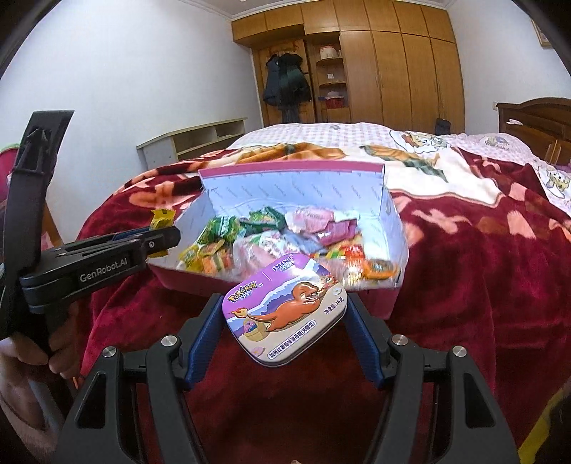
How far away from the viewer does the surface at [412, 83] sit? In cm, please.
186
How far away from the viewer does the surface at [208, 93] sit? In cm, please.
193
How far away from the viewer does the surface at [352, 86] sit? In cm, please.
215
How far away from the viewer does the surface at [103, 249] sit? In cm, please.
9
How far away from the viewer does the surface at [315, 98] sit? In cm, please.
277
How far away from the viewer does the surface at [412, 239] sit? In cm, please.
24
